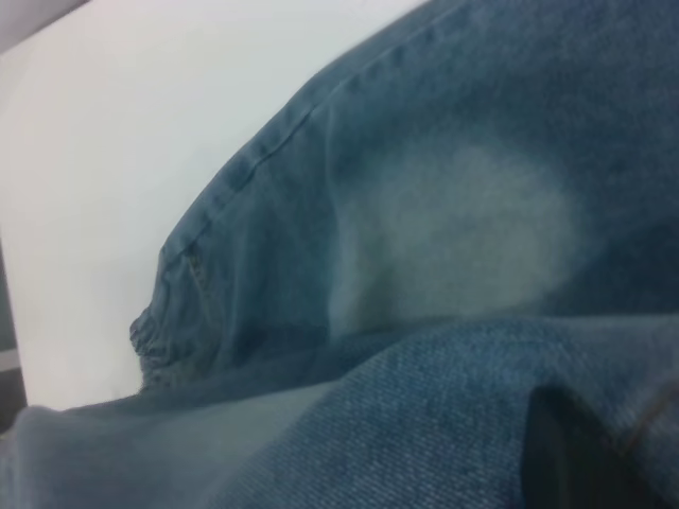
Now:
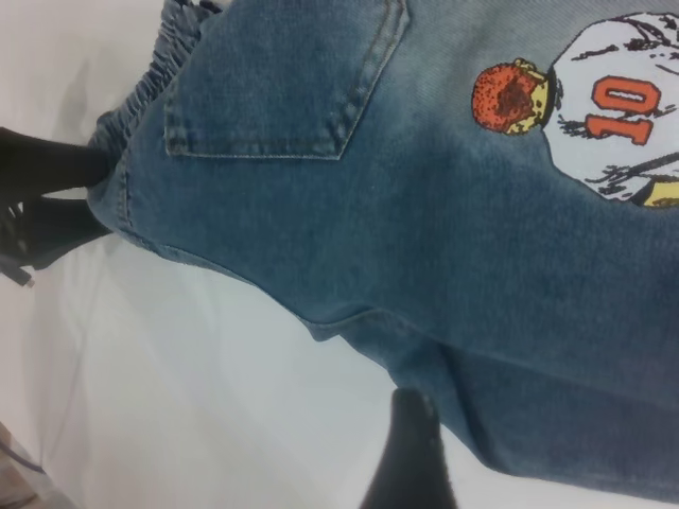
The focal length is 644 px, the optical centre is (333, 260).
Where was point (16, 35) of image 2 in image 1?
[37, 244]
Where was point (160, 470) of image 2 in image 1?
out of view
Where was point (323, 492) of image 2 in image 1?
out of view
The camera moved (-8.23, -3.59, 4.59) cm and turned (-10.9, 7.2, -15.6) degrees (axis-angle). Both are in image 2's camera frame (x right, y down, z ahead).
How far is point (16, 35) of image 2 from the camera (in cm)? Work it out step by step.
Same point in image 1: (37, 244)
Lens distortion: small
Without the rotation = (37, 244) rotated by (10.9, -7.2, 15.6) degrees = (-45, 14)
Shift in x = -45 - 16 = -61 px
Pixels from centre = -45 - 333 = -378 px
Depth = (focal length * move right - pixels from centre * move ahead) / shift = (644 * (-8.23) - (-378) * 4.59) / (-61) = (-5300.12 - (-1735.02)) / (-61) = -3565.1 / (-61) = 58.4 cm
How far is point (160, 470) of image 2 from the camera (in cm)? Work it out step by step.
Same point in image 1: out of view, so can't triangulate
Depth ~ 49.4 cm
